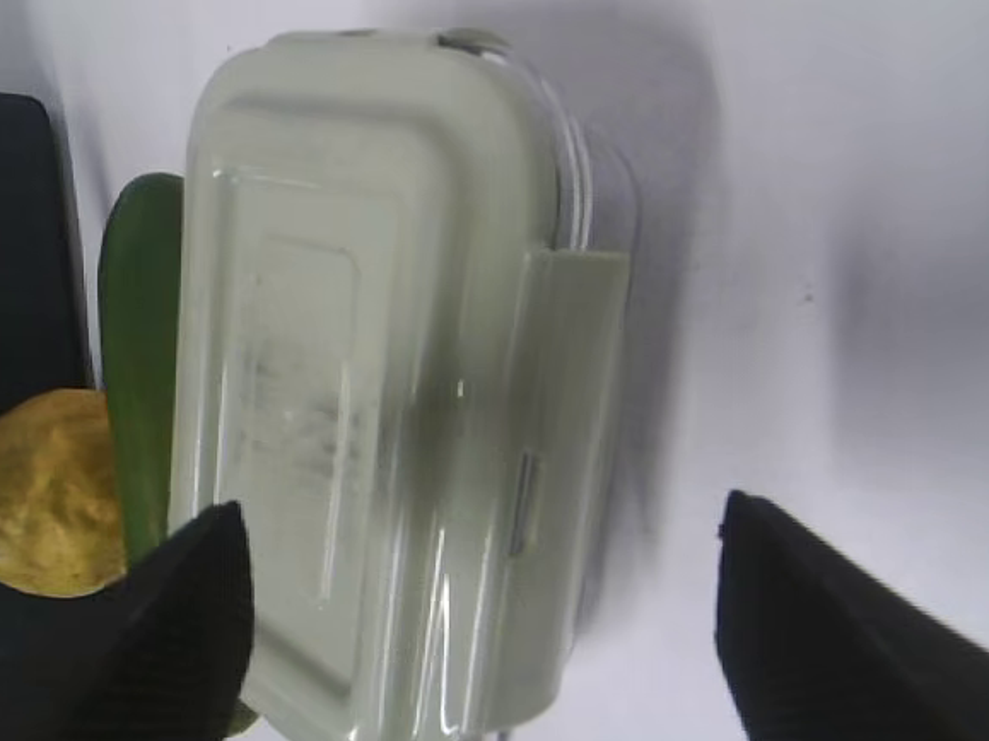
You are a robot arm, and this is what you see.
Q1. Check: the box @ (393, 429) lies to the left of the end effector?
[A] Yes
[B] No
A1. [A] Yes

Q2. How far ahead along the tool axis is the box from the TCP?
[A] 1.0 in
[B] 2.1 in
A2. [A] 1.0 in

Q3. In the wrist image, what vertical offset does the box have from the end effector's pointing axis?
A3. 0.3 in up

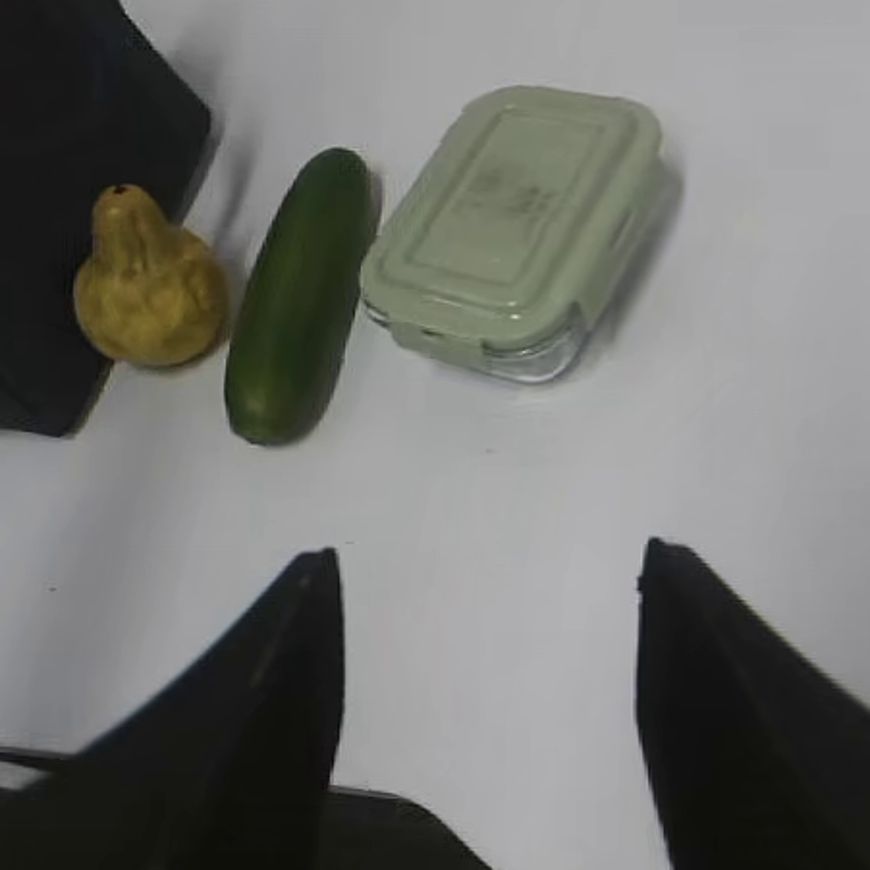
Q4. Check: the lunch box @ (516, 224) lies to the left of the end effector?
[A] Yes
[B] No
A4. [B] No

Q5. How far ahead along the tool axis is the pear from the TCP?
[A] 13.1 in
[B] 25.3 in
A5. [A] 13.1 in

